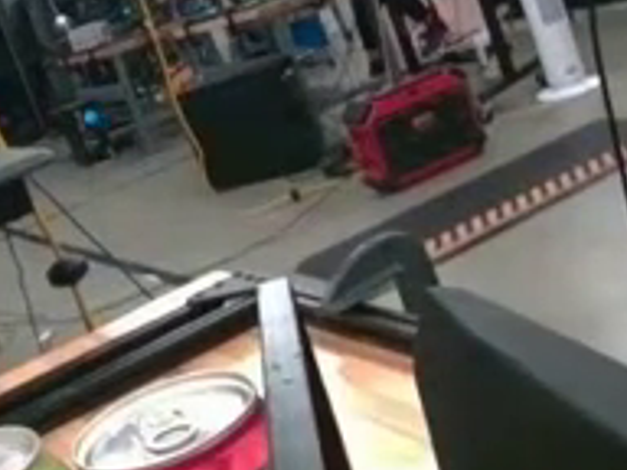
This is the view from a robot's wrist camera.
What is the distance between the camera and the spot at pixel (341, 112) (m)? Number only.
4.314
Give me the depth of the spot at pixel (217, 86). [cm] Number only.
448.0
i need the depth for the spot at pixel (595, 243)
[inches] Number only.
121.9
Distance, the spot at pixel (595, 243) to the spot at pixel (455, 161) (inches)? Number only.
49.9
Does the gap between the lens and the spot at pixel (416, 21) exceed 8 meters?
no
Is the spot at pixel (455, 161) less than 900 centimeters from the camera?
yes
